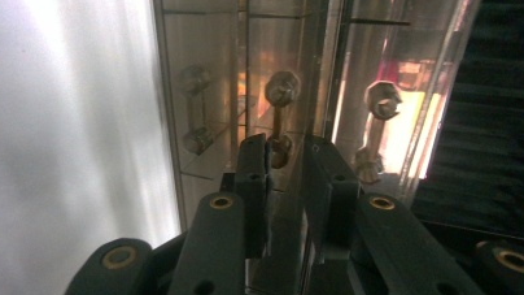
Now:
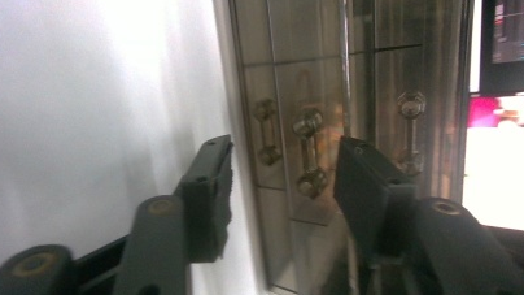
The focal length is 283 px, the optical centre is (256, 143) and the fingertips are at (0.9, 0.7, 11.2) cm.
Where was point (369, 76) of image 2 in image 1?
[338, 53]
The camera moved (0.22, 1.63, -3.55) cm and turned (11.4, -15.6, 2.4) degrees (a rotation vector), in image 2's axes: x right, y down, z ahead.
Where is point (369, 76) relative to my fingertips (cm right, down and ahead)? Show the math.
Same point in image 1: (338, 53)
Lens distortion: small
Without the rotation = (338, 53) rotated by (-11.4, 15.6, -2.4) degrees = (422, 100)
Parallax in x = 422 - 369 = 53 px
Pixels from centre = 422 - 256 = 166 px
Depth = (focal length × move right - pixels from centre × move ahead) / parallax = (283 × 0.22 - 166 × (-3.55)) / 53 = (62.26 - (-589.3)) / 53 = 651.56 / 53 = 12.3 cm
Right of the camera = (x - centre x) × depth / focal length = (369 - 256) × 12.3 / 283 = 4.9 cm
Down from the camera = (y - centre y) × depth / focal length = (76 - 143) × 12.3 / 283 = -2.9 cm
Offset = (right, down, depth) - fingertips = (4.9, -2.9, 12.3) - (0.9, 0.7, 11.2) = (4.0, -3.6, 1.1) cm
Between the fingers? no
